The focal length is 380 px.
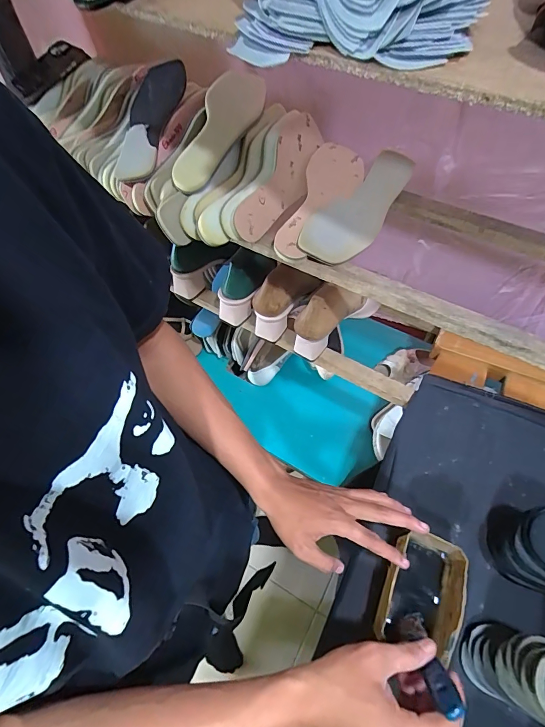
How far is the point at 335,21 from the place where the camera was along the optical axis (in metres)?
0.293

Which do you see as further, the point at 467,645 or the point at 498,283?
the point at 498,283

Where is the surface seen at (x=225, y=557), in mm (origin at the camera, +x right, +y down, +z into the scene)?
(-59, 243, 471)

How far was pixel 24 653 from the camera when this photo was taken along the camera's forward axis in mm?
237

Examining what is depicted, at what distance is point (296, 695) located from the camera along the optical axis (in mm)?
318

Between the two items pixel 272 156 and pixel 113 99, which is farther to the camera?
pixel 113 99

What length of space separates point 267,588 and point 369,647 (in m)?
1.004

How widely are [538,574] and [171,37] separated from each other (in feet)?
2.975

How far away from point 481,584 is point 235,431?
35.6 centimetres

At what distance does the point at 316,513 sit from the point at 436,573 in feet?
0.597

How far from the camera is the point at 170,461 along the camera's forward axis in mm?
318

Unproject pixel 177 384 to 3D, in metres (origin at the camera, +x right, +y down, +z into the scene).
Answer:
(-0.112, 0.025, 0.445)

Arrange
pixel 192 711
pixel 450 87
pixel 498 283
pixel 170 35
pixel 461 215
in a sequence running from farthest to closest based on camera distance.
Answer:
pixel 498 283 > pixel 170 35 > pixel 461 215 > pixel 192 711 > pixel 450 87

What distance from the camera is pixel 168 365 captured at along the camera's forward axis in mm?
442

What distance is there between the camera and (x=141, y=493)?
1.005 ft

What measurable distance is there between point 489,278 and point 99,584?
0.943 meters

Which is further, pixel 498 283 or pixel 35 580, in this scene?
pixel 498 283

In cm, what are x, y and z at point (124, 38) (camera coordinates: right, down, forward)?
(-27.8, -61.0, 70.7)

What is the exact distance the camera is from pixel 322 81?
26.86 inches

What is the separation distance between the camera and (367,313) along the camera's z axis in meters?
0.687

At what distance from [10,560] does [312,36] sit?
1.366ft

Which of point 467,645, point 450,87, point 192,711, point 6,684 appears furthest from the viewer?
point 467,645

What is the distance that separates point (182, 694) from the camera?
31.7cm
